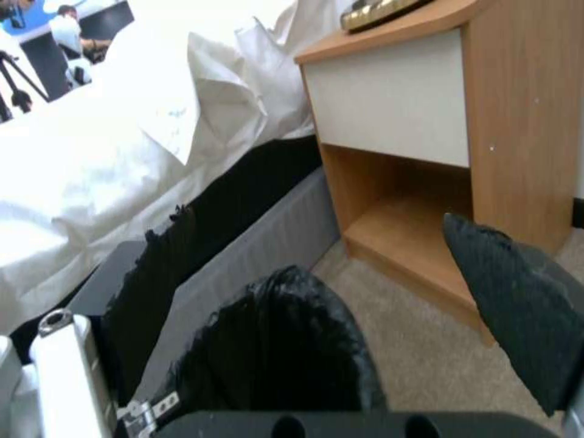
### Which object lies further away from the lens, the spot at <362, 54> or the spot at <511, 315>?
spot at <362, 54>

### Let me know how far beyond the spot at <164, 58> the spot at <231, 201> sits along the viewing direction. Use centimeters. Roughly is fine.
19

### Between the spot at <516, 252> and the spot at <362, 54>, what's the distance, in centimeters? Roughly is fine.
48

